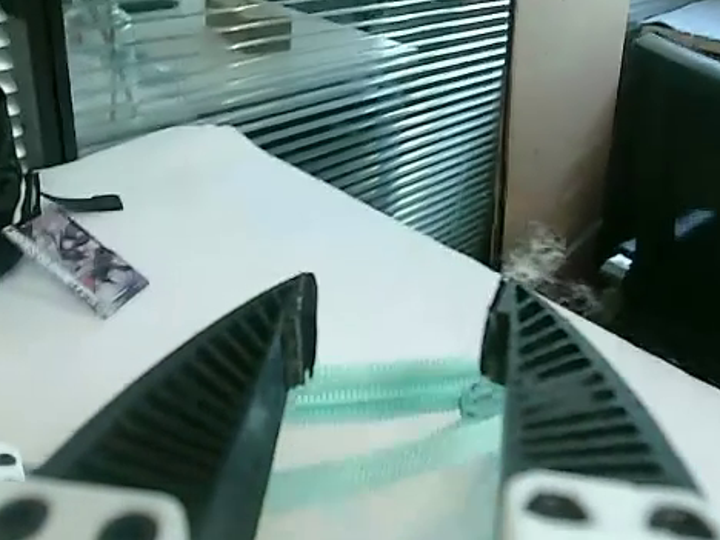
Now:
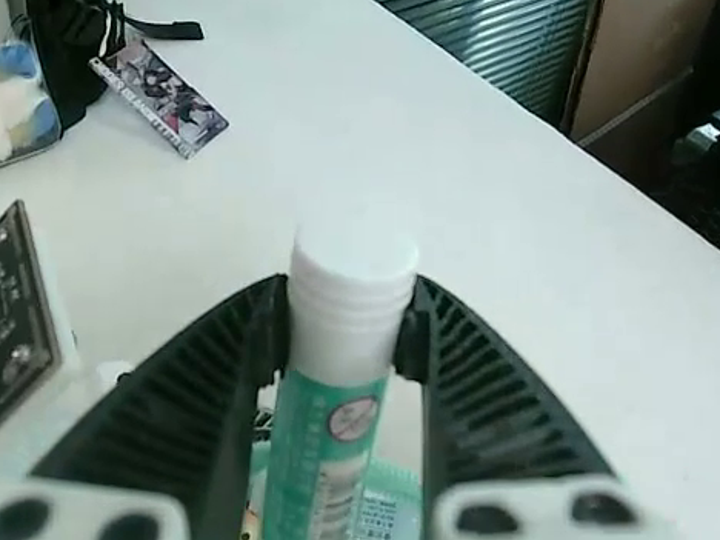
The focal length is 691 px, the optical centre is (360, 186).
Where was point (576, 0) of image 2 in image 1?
[484, 166]
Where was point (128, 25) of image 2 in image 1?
[45, 199]
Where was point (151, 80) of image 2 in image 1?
[67, 245]
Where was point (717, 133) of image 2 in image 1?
[628, 261]
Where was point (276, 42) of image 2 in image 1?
[196, 205]
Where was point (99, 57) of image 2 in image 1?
[13, 225]
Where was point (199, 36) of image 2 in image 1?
[118, 206]
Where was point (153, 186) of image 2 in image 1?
[67, 348]
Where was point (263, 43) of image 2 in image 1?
[184, 208]
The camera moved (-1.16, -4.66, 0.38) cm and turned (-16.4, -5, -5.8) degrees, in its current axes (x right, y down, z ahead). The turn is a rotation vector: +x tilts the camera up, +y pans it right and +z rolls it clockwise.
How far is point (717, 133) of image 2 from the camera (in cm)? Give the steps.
Match in image 1: (628, 261)
Lens distortion: small
With the camera's turn undone = (628, 261) rotated by (16.4, 5, 5.8) degrees = (702, 92)
Disparity in y = 92 - 133 = -41 px
Pixels from centre = 92 - 186 = -94 px
Depth = (focal length * move down - pixels from centre * move ahead) / disparity = (691 * (-4.66) - (-94) * 0.38) / (-41) = (-3220.06 - (-35.72)) / (-41) = -3184.34 / (-41) = 77.7 cm
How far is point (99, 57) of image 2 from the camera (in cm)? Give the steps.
Match in image 1: (13, 225)
Lens distortion: small
With the camera's turn undone = (13, 225) rotated by (16.4, 5, 5.8) degrees = (84, -6)
Disparity in y = -6 - 57 = -63 px
Pixels from centre = -6 - 186 = -192 px
Depth = (focal length * move down - pixels from centre * move ahead) / disparity = (691 * (-4.66) - (-192) * 0.38) / (-63) = (-3220.06 - (-72.96)) / (-63) = -3147.1 / (-63) = 50.0 cm
